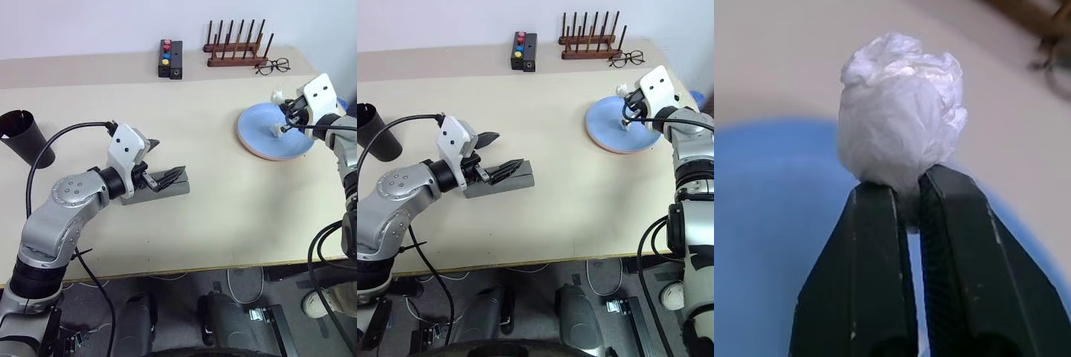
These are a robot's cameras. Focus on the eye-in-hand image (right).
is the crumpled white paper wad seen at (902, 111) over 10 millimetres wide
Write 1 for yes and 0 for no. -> 1
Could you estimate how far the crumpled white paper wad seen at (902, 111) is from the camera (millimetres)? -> 90
